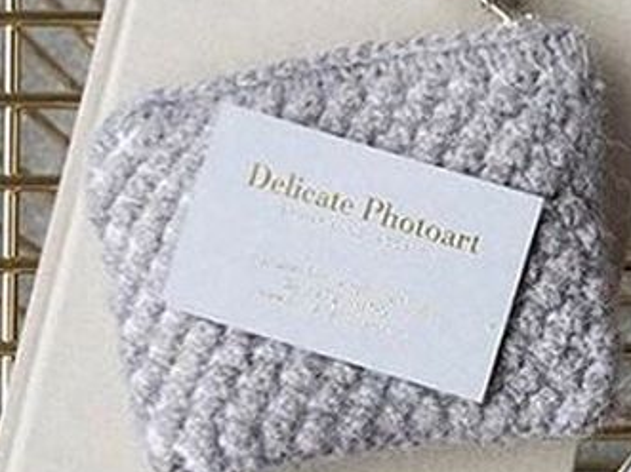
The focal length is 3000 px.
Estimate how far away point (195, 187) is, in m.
0.757
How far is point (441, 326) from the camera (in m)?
0.758
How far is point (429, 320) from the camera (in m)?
0.758
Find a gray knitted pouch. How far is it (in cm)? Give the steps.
Position in the image: (399, 113)
Edges: (124, 356), (601, 155)
Apparent span = √((601 - 124)² + (356 - 155)²) = 518 px
Actual span ≈ 13.1 cm
Distance from the camera = focal length · actual span / apparent span = 3000 · 13.1 / 518 = 75.9 cm
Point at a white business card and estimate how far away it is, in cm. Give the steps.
Position in the image: (351, 252)
Edges: (191, 202), (511, 301)
Apparent span = √((511 - 191)² + (301 - 202)²) = 335 px
Actual span ≈ 8.5 cm
Distance from the camera = focal length · actual span / apparent span = 3000 · 8.5 / 335 = 76.1 cm
